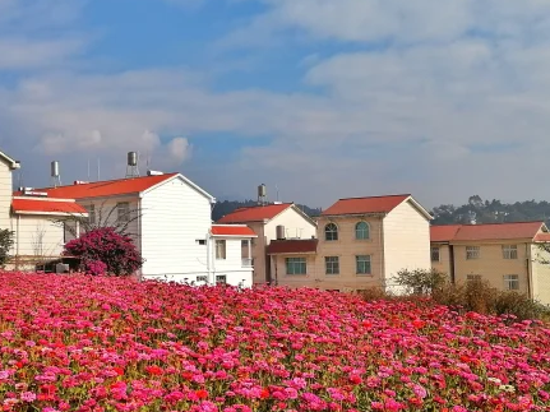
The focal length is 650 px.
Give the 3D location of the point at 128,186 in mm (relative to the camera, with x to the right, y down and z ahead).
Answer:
(-7649, -984, 32947)

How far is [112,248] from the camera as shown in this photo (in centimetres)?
1762

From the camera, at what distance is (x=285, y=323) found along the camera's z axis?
647 cm

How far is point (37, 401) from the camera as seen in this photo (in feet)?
12.8

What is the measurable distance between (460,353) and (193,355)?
7.91 feet

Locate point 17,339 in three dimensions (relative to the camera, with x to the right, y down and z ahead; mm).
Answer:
(-2063, 1076, 4945)

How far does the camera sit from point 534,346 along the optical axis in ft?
22.0

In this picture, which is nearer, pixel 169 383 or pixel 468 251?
pixel 169 383

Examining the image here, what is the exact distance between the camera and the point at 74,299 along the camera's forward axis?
730 centimetres

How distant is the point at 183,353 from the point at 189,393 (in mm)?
1063

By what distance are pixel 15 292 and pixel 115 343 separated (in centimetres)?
321

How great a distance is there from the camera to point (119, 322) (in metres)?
6.31

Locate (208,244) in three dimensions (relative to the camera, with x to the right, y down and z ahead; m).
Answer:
(-3.76, 2.16, 35.92)

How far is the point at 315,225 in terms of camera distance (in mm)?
44947

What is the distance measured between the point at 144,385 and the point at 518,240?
4371 centimetres

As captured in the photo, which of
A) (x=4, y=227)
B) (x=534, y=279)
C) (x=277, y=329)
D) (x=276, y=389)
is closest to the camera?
(x=276, y=389)

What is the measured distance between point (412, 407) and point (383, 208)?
36.4m

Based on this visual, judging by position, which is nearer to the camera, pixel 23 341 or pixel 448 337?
pixel 23 341

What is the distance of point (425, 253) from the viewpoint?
44418 mm

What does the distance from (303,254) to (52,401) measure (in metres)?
39.5

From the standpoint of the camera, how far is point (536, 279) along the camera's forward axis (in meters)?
45.6

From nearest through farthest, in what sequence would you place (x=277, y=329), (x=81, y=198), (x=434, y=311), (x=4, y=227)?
(x=277, y=329), (x=434, y=311), (x=4, y=227), (x=81, y=198)

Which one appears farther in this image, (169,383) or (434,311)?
(434,311)
